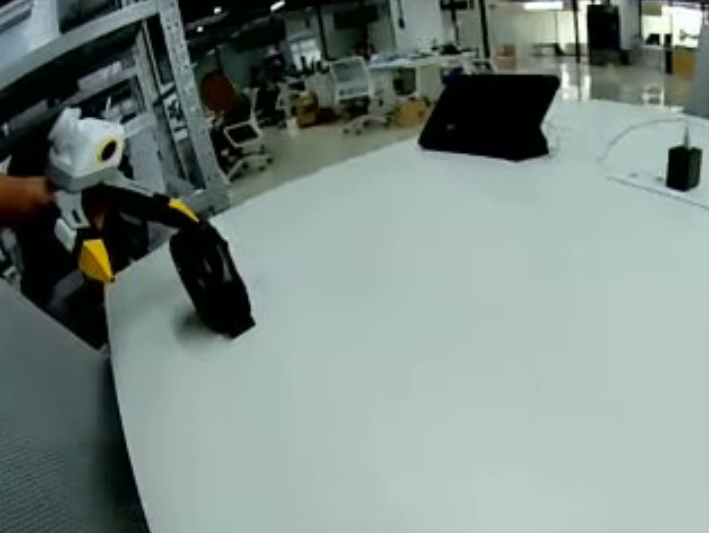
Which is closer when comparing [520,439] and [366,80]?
[520,439]

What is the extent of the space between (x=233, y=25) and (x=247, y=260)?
5878 mm

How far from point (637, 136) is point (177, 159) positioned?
1.140 metres

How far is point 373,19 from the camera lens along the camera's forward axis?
18.264ft

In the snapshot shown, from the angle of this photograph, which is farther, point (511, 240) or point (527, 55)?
point (527, 55)

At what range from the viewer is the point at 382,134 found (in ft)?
12.963

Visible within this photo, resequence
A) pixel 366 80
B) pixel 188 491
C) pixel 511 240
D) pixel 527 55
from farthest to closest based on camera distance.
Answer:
1. pixel 527 55
2. pixel 366 80
3. pixel 511 240
4. pixel 188 491

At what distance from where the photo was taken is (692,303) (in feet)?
0.928

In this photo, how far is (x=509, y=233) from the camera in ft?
1.412

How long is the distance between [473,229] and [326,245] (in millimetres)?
151

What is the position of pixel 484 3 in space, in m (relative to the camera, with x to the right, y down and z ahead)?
(1.322, -3.372, 5.188)

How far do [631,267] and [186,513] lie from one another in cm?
36.5

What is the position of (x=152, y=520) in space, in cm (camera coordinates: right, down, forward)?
(-13.0, 13.7, 23.9)

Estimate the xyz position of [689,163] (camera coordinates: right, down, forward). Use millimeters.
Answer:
(359, -141, 436)

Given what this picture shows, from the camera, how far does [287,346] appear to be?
1.163ft

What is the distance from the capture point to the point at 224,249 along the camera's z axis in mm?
406

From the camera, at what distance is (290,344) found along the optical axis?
35.6 centimetres

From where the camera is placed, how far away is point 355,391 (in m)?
0.288

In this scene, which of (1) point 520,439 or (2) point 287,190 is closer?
(1) point 520,439

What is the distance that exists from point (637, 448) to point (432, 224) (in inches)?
12.75

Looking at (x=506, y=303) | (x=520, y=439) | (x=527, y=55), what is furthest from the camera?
(x=527, y=55)

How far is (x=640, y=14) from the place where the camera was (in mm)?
4637

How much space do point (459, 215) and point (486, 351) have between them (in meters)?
0.229
